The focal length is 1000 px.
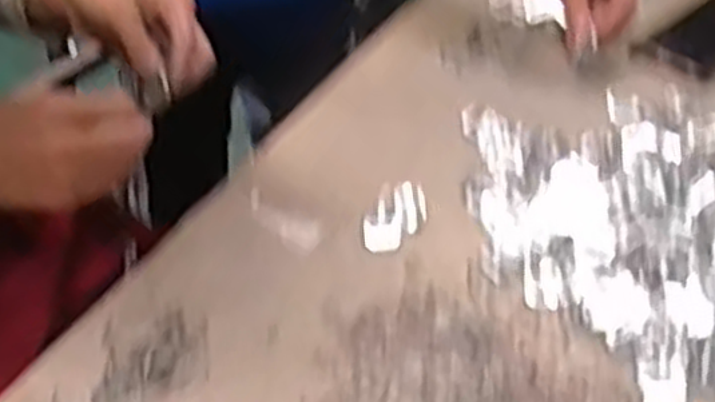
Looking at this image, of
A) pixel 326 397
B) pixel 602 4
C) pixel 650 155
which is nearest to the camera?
pixel 326 397

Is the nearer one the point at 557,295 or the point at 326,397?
the point at 326,397

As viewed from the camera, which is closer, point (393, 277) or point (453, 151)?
point (393, 277)

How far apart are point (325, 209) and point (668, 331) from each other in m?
0.243

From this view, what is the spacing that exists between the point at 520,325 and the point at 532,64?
1.019 feet

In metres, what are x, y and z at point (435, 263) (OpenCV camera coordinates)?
(0.052, 0.042, 0.678)

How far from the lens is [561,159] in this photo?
29.73 inches

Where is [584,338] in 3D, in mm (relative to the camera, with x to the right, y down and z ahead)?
(144, 87, 635)

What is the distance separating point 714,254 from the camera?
0.672 meters

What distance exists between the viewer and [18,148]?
0.574 metres

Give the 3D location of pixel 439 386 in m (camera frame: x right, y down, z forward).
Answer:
(0.048, 0.110, 0.598)

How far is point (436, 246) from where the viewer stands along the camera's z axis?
691mm

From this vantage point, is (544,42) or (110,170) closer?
(110,170)

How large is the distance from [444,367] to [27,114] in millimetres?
288

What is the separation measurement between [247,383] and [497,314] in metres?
0.168

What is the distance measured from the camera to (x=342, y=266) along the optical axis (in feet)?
2.193

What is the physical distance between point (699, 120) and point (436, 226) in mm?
262

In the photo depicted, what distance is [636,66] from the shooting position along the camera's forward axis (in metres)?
0.865

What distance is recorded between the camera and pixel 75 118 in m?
0.583

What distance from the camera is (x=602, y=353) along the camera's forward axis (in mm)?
626

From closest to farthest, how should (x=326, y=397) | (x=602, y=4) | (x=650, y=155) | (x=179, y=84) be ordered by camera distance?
(x=326, y=397) < (x=179, y=84) < (x=650, y=155) < (x=602, y=4)

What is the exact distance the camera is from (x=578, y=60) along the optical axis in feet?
2.833

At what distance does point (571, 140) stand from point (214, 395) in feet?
1.160
